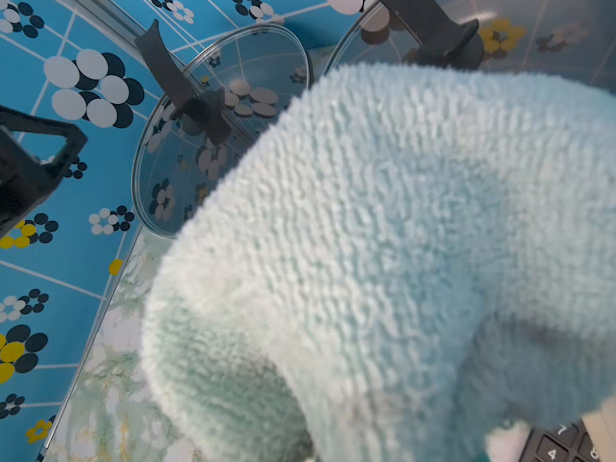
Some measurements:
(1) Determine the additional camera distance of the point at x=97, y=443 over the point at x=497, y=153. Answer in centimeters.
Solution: Approximately 46.6 centimetres.
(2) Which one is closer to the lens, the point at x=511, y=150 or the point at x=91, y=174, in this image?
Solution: The point at x=511, y=150.
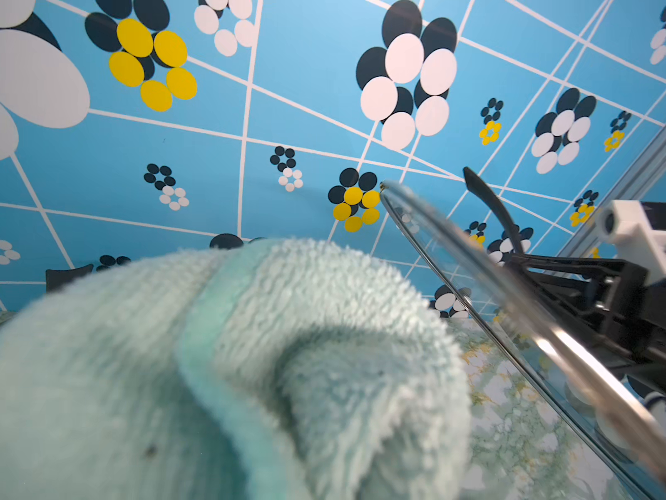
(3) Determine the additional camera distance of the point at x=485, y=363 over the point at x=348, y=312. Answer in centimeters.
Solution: Approximately 60.3 centimetres.
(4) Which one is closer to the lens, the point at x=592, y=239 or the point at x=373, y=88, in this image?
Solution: The point at x=373, y=88.
